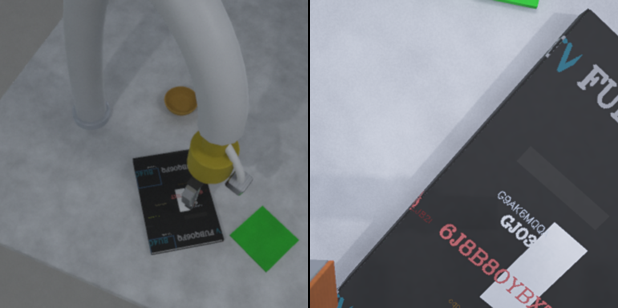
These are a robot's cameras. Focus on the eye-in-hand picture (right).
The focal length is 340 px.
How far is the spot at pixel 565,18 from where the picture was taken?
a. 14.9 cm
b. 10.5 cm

a.

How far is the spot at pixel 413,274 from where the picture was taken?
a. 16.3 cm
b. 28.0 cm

a.

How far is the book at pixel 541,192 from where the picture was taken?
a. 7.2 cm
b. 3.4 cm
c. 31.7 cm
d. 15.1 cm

d.

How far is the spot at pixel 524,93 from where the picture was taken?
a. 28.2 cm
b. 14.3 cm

b.

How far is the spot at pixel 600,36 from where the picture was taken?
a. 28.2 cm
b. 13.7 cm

b.

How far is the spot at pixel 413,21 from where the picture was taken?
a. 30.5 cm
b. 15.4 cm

b.

